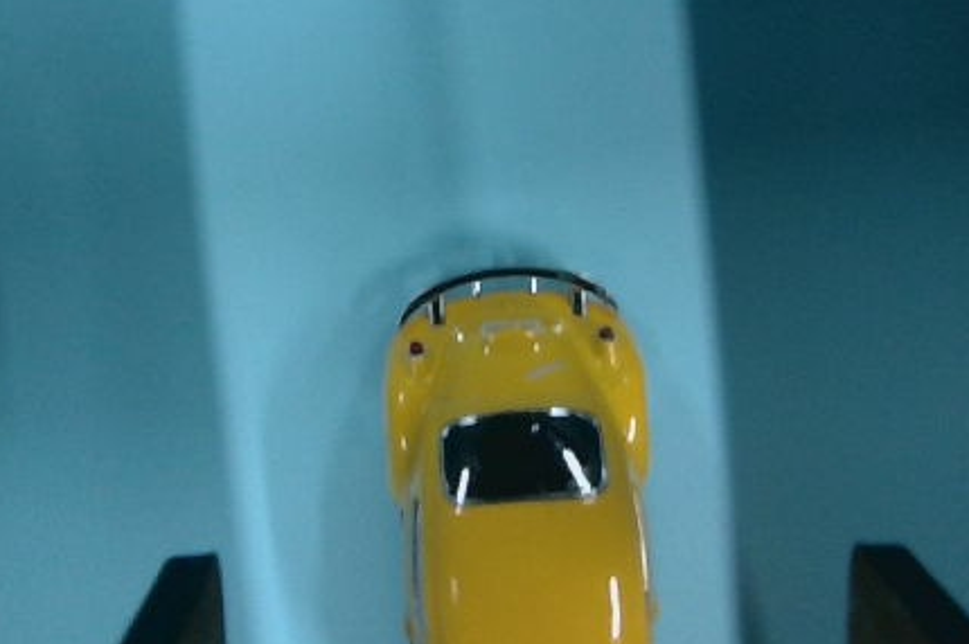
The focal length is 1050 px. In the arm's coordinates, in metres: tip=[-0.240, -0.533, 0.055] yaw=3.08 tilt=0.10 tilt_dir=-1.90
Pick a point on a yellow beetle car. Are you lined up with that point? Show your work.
Yellow beetle car: at (519, 440)
Spot straight below the gripper: (526, 571)
Offset right in the picture ≈ 0.000 m
Offset up in the picture ≈ 0.018 m
Picture right, in the arm's axes = (cos(yaw), sin(yaw)) = (cos(3.08), sin(3.08)) = (-0.998, 0.062)
Picture up, in the arm's axes = (-sin(yaw), cos(yaw)) = (-0.062, -0.998)
Move = offset right × picture right + offset up × picture up = 0.000 × (-0.998, 0.062) + 0.018 × (-0.062, -0.998) = (-0.001, -0.018) m
New position = tip + move = (-0.240, -0.533) + (-0.001, -0.018) = (-0.241, -0.551) m
Distance to move = √((-0.001)² + (-0.018)²) = 0.018 m
Lined up (within 0.02 m)? 0.018 < 0.02, so yes
